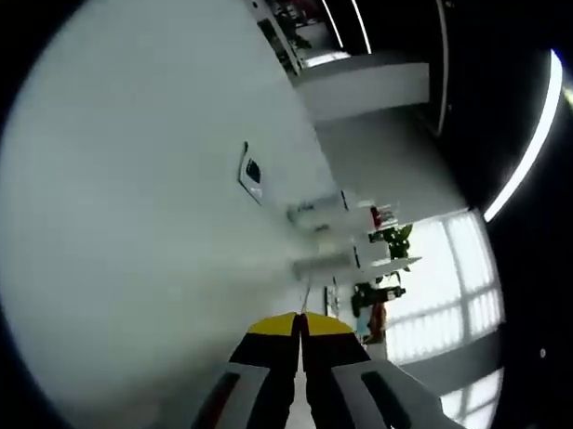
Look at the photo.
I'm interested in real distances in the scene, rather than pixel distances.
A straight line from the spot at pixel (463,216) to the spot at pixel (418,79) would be 2.05 meters long.
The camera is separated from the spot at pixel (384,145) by 2.74 meters.
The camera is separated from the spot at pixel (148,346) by 0.08 meters.
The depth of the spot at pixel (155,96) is 0.13 meters.
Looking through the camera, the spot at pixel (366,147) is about 2.86 meters away.
